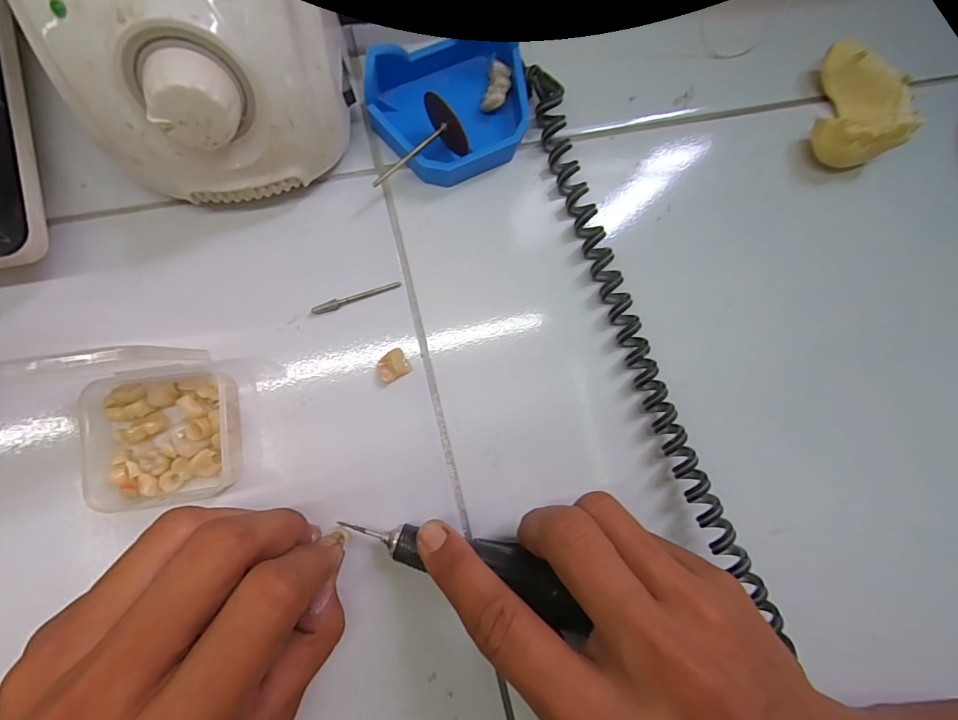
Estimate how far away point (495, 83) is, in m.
0.204
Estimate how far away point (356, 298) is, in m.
0.196
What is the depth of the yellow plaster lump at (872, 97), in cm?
23.3
